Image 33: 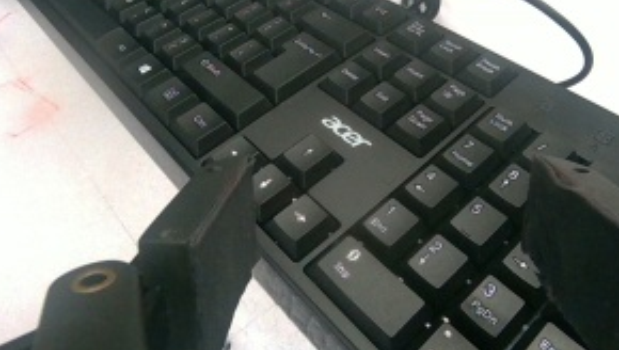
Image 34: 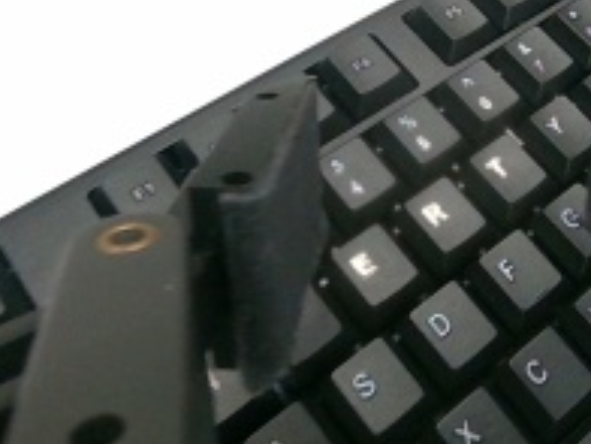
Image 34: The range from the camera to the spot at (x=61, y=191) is 14.6 cm.
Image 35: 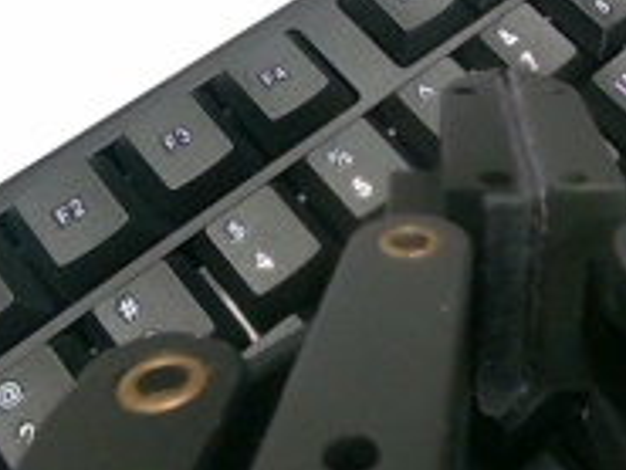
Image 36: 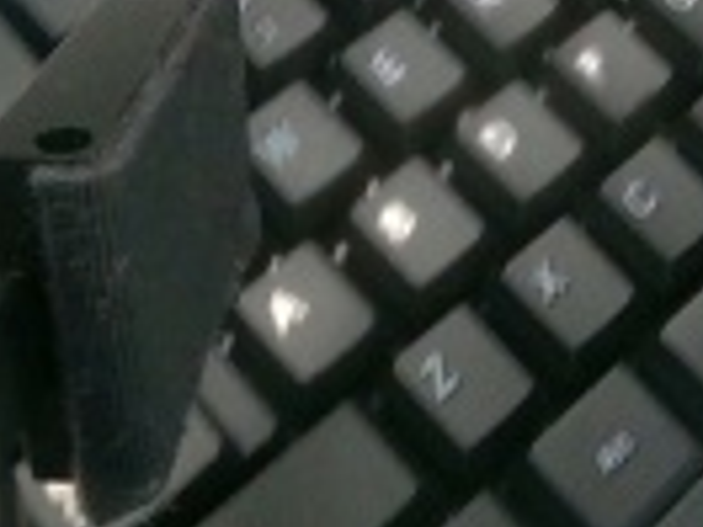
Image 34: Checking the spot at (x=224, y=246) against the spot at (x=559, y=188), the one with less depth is the spot at (x=224, y=246).
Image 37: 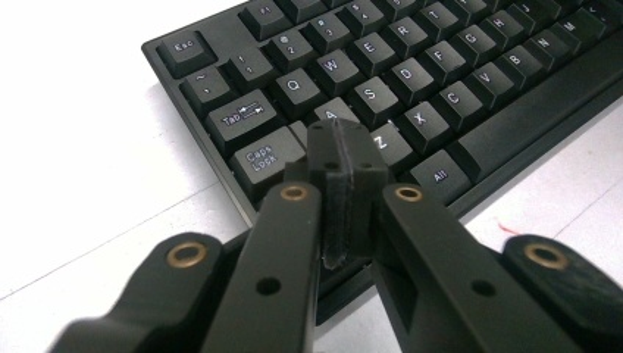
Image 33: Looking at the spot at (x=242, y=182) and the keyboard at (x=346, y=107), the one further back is the keyboard at (x=346, y=107).
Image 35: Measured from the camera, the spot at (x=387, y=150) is 11.8 cm away.
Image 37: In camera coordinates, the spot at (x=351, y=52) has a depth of 13.4 cm.
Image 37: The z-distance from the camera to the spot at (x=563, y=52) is 13.7 cm.
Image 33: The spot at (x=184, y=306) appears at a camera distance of 7.3 cm.
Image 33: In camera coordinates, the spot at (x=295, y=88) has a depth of 19.2 cm.
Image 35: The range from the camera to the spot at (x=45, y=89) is 15.2 cm.
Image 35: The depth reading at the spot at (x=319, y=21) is 13.2 cm.
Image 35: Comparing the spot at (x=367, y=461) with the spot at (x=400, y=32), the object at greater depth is the spot at (x=400, y=32).
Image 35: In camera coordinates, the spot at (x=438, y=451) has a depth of 5.3 cm.
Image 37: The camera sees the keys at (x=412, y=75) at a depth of 12.7 cm.
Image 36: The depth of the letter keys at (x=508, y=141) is 15.8 cm.
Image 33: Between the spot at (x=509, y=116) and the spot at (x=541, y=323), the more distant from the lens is the spot at (x=509, y=116).
